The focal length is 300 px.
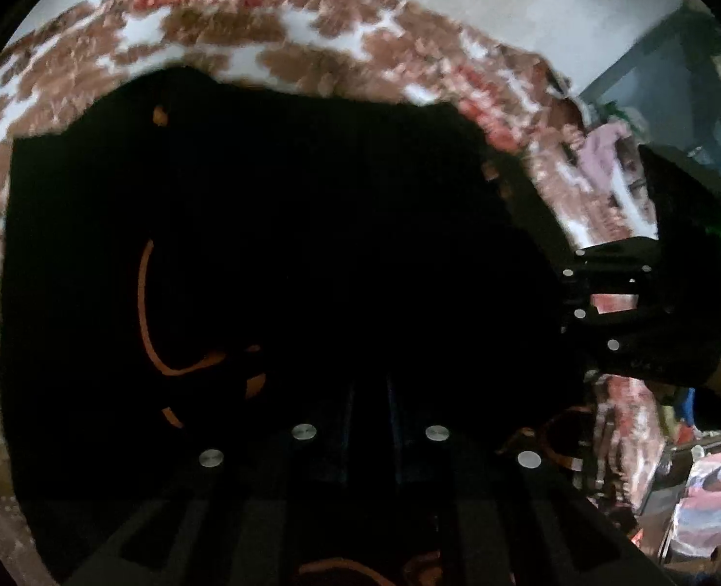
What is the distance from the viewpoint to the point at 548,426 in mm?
206

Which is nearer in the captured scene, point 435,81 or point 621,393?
point 621,393

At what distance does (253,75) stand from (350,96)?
122mm

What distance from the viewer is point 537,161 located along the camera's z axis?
49.2cm

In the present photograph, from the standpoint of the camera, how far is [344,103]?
0.251 meters

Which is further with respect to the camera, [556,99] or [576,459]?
[556,99]

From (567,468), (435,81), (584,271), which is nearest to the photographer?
(584,271)

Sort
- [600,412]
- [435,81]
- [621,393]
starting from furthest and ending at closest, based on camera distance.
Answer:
1. [435,81]
2. [621,393]
3. [600,412]

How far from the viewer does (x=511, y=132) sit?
488mm

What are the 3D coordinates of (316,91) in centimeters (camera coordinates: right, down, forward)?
(-5.3, -23.7, 29.1)

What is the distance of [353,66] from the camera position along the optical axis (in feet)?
1.152

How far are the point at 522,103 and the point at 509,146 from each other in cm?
31.9

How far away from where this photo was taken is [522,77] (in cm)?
62.7

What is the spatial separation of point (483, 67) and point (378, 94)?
457mm

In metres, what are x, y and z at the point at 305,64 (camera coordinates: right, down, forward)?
(-0.076, -0.307, 0.311)

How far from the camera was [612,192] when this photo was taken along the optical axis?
693mm

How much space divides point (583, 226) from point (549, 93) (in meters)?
0.593

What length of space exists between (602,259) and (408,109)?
0.245 m

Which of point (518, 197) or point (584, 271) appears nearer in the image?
point (584, 271)

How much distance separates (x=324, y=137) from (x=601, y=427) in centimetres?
43.5

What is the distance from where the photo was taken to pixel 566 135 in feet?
2.294

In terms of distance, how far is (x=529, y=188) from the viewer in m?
0.352

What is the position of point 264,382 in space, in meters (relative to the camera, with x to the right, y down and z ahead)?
(-0.048, 0.044, 0.140)
